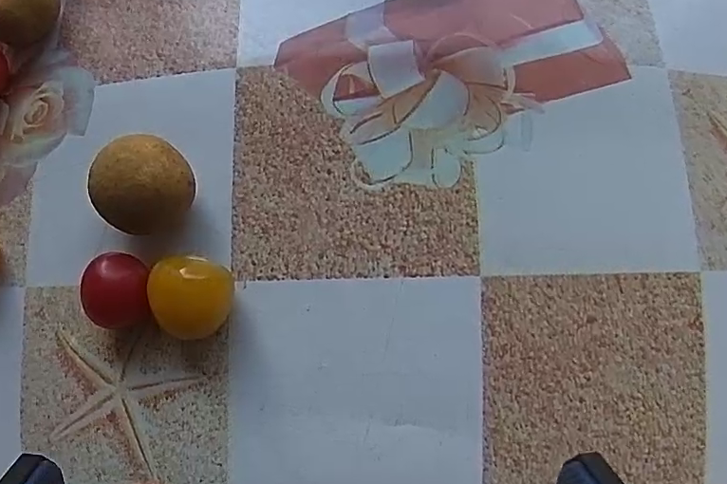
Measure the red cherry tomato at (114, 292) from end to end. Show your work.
Actual span ≈ 2.0 cm
Edge pixels: (114, 252), (114, 328)
Span in pixels = 328 − 252 = 76 px
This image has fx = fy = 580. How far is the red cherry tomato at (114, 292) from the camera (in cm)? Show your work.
Depth = focal length × actual span ÷ span in pixels = 580 × 2.0 ÷ 76 = 15.3 cm
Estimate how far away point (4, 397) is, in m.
0.161
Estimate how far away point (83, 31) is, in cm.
17.3
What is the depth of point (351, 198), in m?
0.154
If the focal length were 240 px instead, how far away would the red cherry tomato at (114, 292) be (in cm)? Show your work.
Depth = focal length × actual span ÷ span in pixels = 240 × 2.0 ÷ 76 = 6.3 cm
